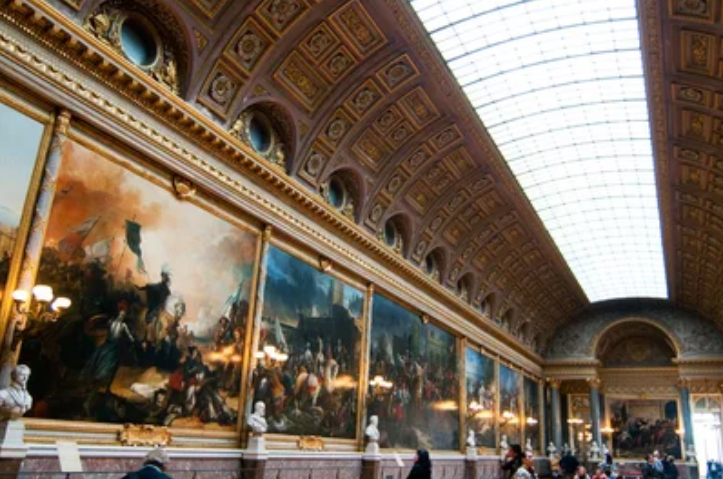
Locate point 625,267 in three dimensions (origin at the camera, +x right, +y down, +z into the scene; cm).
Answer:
(1558, 166, 3705)

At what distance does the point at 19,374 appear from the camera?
9388mm

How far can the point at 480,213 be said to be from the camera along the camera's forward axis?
87.4ft

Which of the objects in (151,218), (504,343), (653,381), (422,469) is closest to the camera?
(422,469)

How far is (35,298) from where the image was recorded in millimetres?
9861

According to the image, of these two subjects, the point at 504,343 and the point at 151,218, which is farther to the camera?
the point at 504,343

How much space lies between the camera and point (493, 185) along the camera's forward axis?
25.2 metres

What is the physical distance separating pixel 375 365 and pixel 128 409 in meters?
10.2

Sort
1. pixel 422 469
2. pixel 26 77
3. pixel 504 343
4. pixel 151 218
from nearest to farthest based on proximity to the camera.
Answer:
pixel 422 469
pixel 26 77
pixel 151 218
pixel 504 343

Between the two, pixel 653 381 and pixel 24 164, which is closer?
pixel 24 164

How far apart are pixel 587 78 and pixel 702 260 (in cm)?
1520

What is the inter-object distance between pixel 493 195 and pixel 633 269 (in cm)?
1603

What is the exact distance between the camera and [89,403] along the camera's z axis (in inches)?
433

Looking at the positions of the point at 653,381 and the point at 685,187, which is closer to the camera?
the point at 685,187

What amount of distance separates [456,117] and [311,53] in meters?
6.15

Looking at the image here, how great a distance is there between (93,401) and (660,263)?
3294cm

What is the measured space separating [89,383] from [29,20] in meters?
6.06

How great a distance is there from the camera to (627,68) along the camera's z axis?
19525 millimetres

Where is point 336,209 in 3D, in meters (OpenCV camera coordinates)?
(-0.73, -0.91, 19.36)

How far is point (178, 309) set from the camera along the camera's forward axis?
13.0 m

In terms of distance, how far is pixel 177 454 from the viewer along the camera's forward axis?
12.4 m

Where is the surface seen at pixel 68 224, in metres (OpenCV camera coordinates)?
(-4.94, -0.26, 11.01)

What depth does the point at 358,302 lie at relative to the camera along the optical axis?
2015 cm
